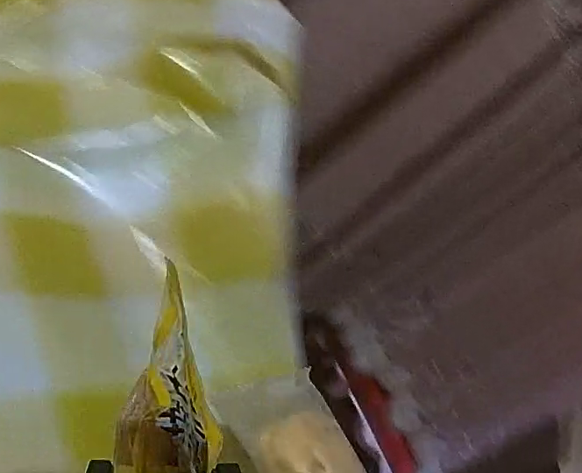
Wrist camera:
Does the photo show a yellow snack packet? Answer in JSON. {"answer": true}
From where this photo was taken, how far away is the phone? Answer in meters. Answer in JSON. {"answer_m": null}
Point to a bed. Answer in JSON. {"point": null}
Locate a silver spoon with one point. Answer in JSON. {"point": null}
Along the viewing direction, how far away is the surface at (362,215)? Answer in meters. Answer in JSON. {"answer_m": 1.142}
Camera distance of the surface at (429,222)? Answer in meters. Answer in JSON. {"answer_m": 1.417}
